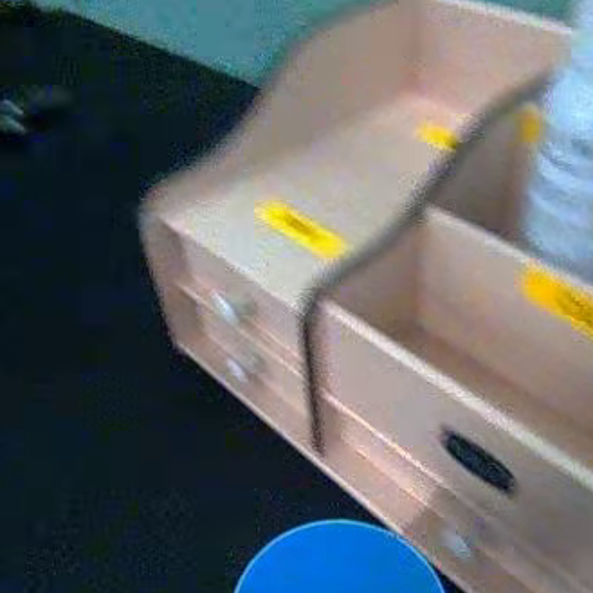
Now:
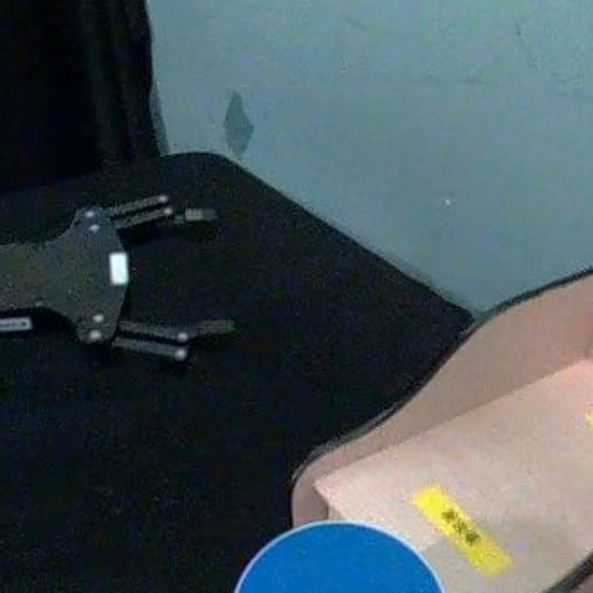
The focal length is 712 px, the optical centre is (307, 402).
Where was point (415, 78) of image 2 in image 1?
out of view
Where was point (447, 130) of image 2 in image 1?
out of view
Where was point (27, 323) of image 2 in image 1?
out of view
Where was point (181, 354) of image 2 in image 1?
[16, 126]
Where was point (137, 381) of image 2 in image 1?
[1, 212]
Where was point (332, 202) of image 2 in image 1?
[179, 31]
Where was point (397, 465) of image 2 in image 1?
[243, 194]
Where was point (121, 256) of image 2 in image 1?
out of view
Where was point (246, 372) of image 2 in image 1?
[110, 189]
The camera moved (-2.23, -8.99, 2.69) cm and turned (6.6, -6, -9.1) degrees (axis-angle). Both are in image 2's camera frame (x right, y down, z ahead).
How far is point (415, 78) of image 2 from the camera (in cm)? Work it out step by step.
In image 1: out of view, so can't triangulate
Depth by eye ≈ 52.8 cm
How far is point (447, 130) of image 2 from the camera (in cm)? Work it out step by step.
In image 1: out of view, so can't triangulate
Depth by eye ≈ 52.0 cm
